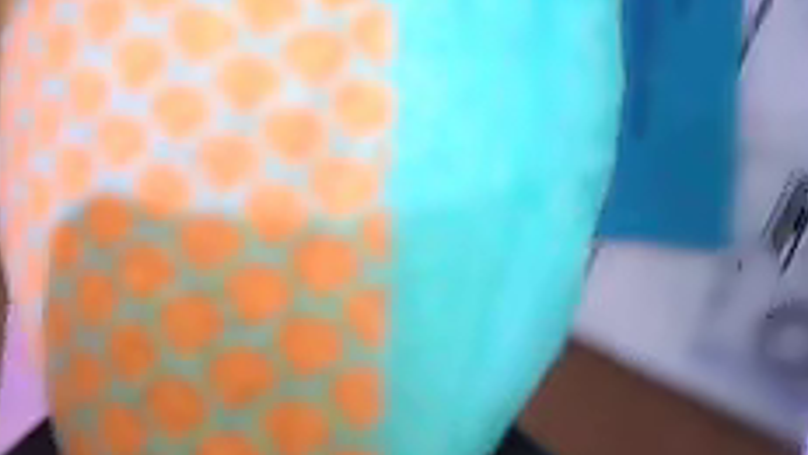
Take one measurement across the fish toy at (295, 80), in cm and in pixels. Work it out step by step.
Real size ≈ 4.2 cm
Edges: (1, 80), (617, 80)
Size in the image = 617 − 1 = 616 px
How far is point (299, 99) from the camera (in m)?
0.10
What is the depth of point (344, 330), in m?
0.09
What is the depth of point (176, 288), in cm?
9.5
